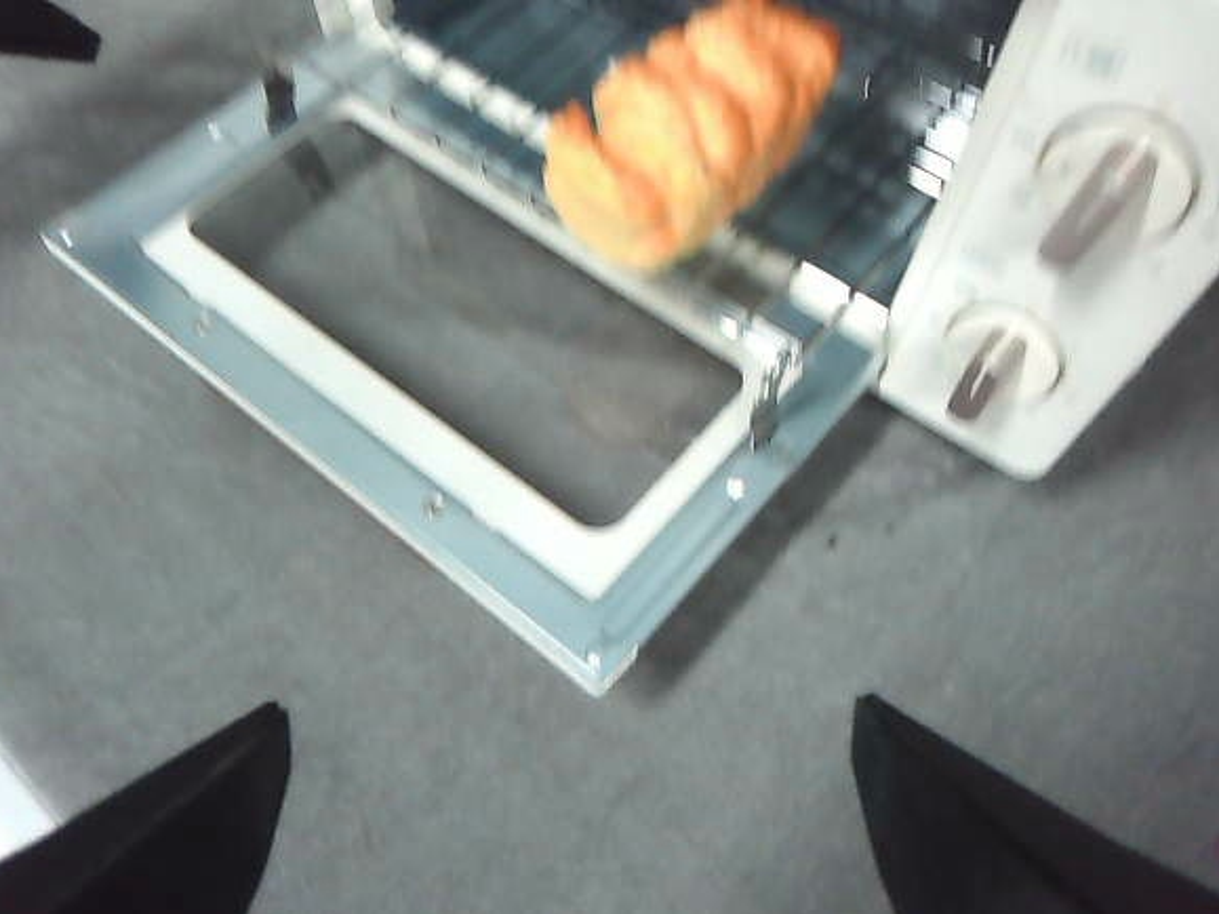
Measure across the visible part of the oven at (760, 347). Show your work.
Actual size ≈ 31.9 cm
Endpoints: (167, 347), (1154, 347)
Size in pixels = 1154 - 167 = 987 px
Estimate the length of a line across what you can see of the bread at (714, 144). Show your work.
Actual size ≈ 5.7 cm
Endpoints: (642, 56), (755, 194)
Size in pixels = sqrt((755 - 642)^2 + (194 - 56)^2) = 178 px
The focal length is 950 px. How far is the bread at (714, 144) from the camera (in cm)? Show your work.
Depth = focal length * actual size / size in pixels = 950 * 5.7 / 178 = 30.4 cm
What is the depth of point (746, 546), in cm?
35.8
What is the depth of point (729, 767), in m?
0.322
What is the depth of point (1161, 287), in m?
0.245
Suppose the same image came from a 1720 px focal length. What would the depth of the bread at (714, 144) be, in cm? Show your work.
Depth = focal length * actual size / size in pixels = 1720 * 5.7 / 178 = 55.1 cm
